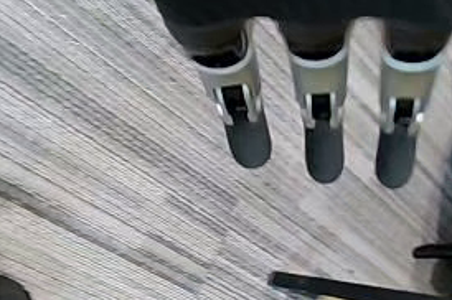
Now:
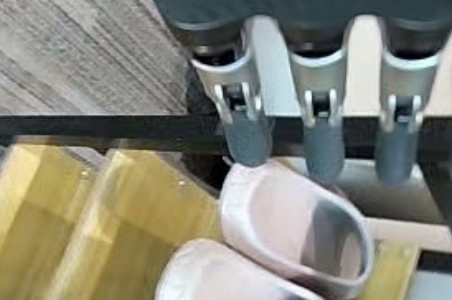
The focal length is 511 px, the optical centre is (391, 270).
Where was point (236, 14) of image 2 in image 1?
on the gripper
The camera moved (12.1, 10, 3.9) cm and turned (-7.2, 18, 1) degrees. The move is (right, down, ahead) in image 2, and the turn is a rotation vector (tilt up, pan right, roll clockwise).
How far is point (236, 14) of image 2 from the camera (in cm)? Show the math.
Match in image 1: it moves with the camera, so can't triangulate
Estimated depth ≈ 8.2 cm
